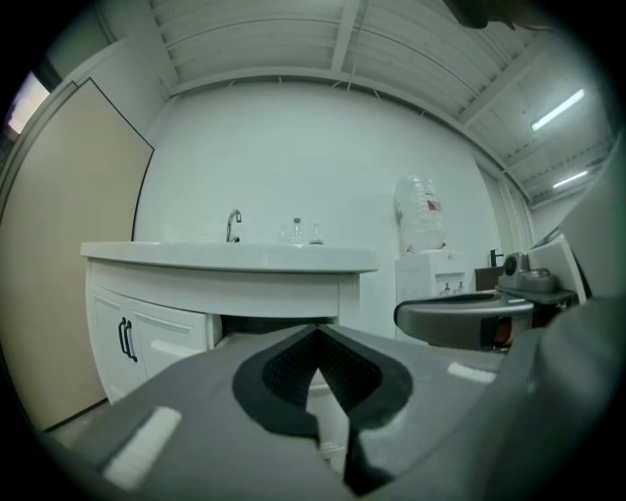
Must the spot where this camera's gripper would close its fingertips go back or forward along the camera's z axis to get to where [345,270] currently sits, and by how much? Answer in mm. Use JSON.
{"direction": "forward", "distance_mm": 167}

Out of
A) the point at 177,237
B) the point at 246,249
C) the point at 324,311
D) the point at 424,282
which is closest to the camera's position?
the point at 246,249

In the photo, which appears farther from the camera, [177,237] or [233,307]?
[177,237]

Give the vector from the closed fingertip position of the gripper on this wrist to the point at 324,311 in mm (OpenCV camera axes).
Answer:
(14, 82, 201)

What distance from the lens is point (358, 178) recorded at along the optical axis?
2.997 ft

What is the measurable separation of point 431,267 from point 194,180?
4.888ft

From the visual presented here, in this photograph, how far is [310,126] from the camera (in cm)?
96.7

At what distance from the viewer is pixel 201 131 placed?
0.874 m

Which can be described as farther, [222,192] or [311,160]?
[311,160]

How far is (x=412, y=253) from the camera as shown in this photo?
2.470 ft

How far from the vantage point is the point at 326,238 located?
0.820m

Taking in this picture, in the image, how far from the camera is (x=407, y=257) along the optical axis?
743 mm

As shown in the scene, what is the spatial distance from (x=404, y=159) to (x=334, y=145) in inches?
24.30

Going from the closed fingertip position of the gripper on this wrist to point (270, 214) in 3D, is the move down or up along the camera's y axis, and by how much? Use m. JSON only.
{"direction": "up", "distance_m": 0.257}

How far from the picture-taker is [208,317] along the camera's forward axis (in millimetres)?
275

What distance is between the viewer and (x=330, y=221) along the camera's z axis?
0.839 metres

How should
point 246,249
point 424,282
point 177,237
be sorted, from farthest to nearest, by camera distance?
point 177,237, point 424,282, point 246,249

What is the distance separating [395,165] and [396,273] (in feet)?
2.730

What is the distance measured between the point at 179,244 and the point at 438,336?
418 mm

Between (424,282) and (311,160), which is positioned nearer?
(424,282)

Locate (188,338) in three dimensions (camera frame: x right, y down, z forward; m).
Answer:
(-0.293, 0.204, 0.250)

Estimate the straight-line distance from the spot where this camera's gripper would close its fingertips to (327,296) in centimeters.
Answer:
21.4

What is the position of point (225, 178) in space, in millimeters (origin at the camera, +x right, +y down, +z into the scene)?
(-578, -469, 820)

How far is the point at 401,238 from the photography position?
87.0 cm

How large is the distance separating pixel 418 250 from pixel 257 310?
82.2 centimetres

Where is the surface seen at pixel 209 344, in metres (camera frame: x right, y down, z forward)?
(-0.238, 0.215, 0.260)

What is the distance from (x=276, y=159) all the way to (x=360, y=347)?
3.538ft
